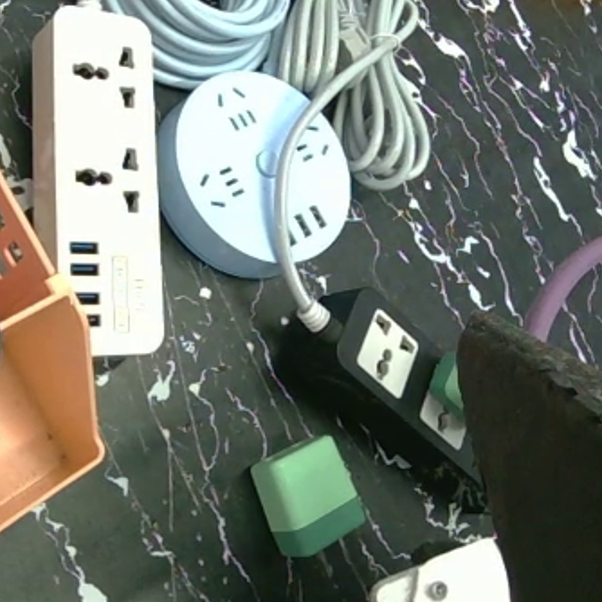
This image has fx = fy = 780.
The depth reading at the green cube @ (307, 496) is 36.3 centimetres.
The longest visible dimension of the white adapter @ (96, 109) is 15.7 centimetres.
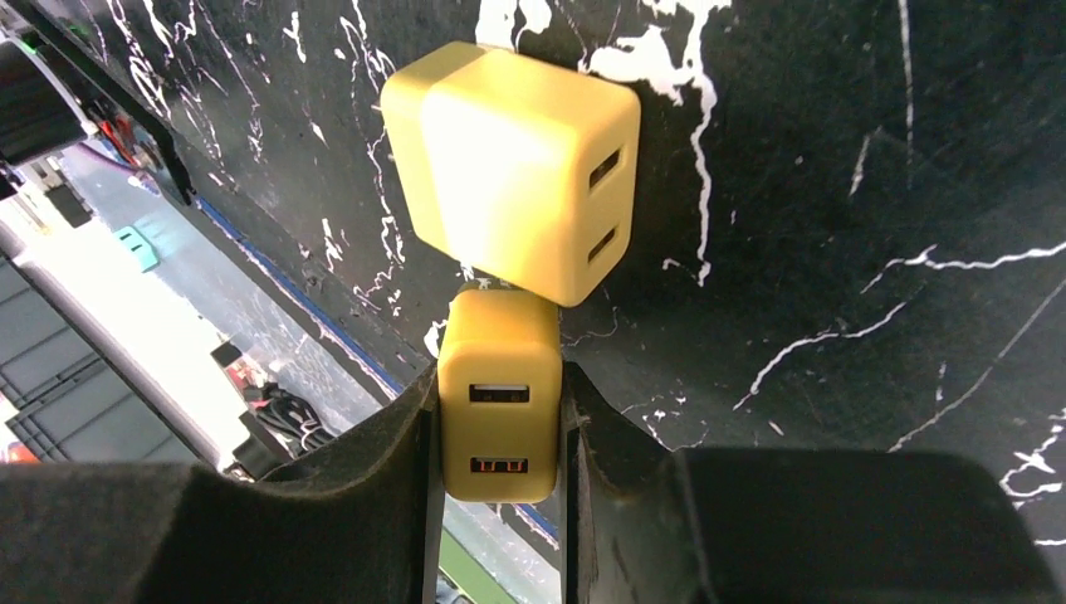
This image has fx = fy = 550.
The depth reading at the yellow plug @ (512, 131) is 9.1 centimetres.
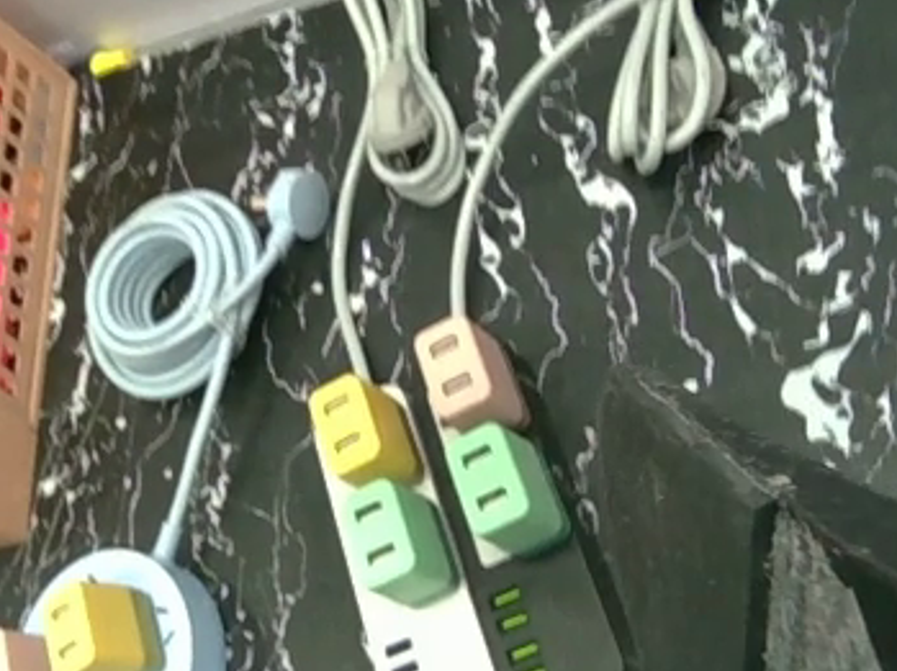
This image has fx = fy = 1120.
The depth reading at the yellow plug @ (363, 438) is 45.3 centimetres.
